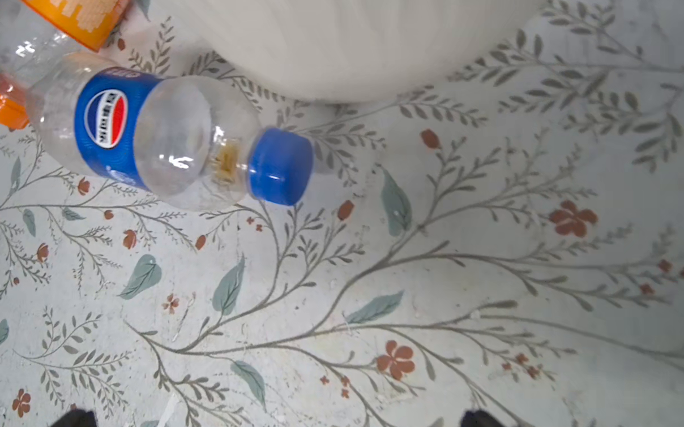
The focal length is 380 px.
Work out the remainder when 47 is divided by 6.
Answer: The remainder is 5, because 6 times 7 is 42 and 47 minus 42 is 5.
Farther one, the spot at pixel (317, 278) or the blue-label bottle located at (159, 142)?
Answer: The spot at pixel (317, 278)
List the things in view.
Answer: There is a clear bottle with a blue label and blue cap, part of another clear bottle with an orange label, an orange cap, a rounded off-white object and a patterned surface.
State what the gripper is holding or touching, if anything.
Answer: The gripper does not appear to be holding or touching anything.
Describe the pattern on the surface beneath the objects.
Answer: leafy branches with small reddish flowers
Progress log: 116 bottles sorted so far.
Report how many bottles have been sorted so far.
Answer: So far, 116 bottles have been sorted.
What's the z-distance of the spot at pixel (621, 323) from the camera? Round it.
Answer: 16 cm
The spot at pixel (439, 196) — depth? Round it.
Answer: 18 cm
